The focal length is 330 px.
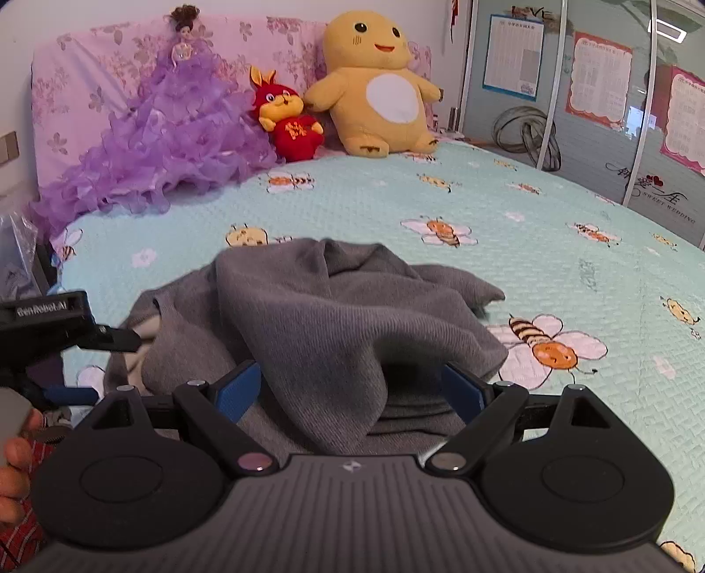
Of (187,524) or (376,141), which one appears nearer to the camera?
(187,524)

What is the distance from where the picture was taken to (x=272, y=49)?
90.0 centimetres

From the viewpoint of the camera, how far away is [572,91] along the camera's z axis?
5.015ft

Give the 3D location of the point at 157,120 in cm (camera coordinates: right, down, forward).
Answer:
(-49.7, -41.7, 63.9)

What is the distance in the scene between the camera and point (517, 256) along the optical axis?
54.2 cm

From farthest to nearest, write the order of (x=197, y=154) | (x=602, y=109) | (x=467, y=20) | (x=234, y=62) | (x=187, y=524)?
(x=467, y=20) > (x=602, y=109) > (x=234, y=62) > (x=197, y=154) > (x=187, y=524)

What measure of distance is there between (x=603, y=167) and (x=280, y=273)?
2.261 metres

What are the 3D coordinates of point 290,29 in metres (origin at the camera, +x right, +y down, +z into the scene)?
(-0.234, -0.926, 0.901)

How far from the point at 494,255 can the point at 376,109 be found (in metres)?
0.735

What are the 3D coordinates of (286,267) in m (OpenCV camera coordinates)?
(-0.071, -0.020, 0.332)

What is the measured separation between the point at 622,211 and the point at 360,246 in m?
1.160

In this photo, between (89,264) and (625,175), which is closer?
(89,264)

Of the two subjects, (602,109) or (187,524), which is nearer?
(187,524)

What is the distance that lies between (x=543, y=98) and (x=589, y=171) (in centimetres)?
58.5

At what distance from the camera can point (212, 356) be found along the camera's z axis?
256mm

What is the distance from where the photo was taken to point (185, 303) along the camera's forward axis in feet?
1.035

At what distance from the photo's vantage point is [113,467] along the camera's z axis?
0.045 meters

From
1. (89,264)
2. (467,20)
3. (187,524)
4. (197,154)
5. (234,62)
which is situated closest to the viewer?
(187,524)

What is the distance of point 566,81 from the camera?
1.521m

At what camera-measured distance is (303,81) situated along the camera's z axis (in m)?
1.031

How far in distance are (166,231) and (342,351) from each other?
1.593 feet

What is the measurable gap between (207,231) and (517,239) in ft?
1.941

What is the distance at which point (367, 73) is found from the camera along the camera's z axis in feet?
3.201
